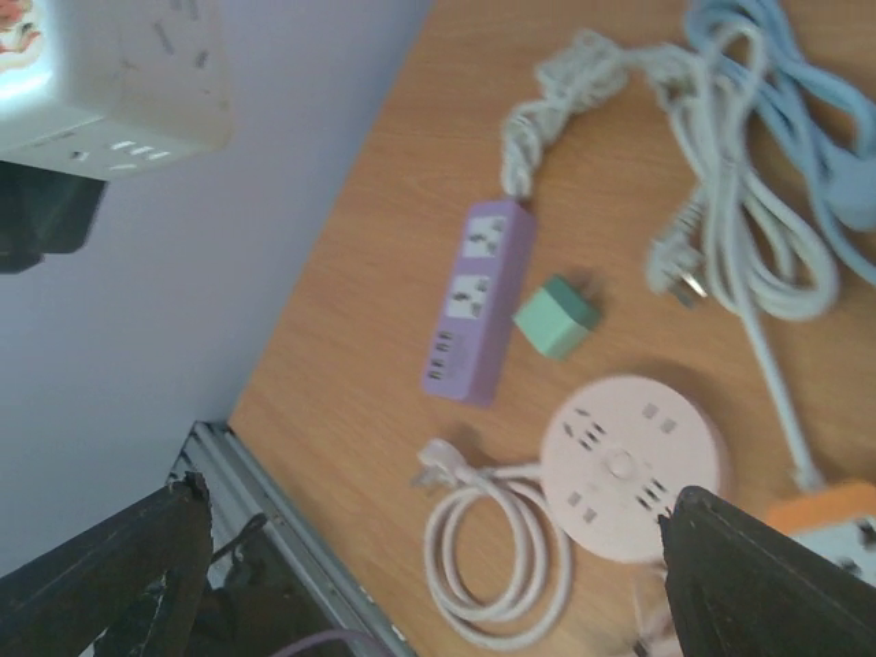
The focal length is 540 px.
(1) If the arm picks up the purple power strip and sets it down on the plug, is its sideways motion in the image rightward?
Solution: Yes
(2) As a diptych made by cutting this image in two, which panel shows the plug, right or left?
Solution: Right
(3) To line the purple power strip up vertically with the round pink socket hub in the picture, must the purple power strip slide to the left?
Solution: No
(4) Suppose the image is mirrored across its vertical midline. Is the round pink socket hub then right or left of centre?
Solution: Left
